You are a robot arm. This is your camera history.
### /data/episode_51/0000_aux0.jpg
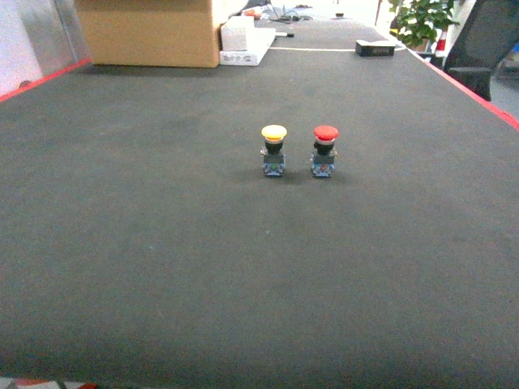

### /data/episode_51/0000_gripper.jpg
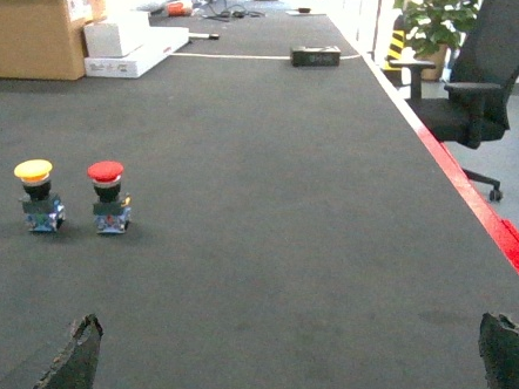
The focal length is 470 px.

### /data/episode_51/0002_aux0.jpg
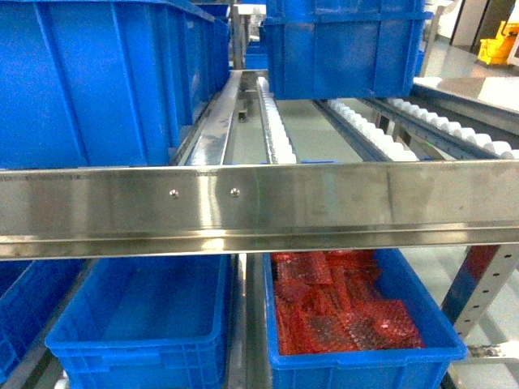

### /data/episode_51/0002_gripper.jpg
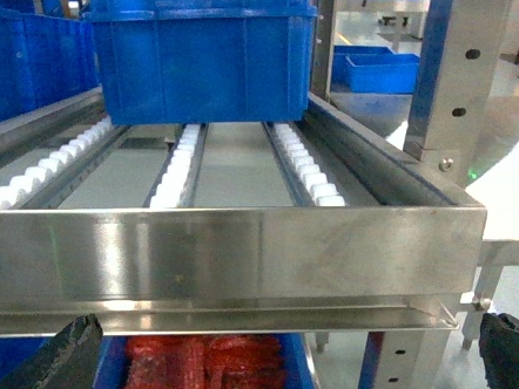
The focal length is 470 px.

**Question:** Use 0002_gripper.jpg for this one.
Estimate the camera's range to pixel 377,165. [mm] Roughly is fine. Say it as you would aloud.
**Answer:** five hundred millimetres

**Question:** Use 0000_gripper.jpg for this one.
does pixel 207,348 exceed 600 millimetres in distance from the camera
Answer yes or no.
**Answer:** no

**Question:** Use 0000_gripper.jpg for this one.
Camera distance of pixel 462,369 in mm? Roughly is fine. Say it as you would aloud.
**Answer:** three hundred seventy-five millimetres

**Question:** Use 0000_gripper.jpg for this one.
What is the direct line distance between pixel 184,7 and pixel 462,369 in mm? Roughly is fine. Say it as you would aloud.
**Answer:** two thousand two hundred twenty-five millimetres

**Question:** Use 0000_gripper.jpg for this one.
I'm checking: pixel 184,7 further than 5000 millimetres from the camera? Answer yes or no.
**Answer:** no

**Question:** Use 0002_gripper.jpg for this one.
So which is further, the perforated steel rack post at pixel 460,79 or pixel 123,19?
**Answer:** pixel 123,19

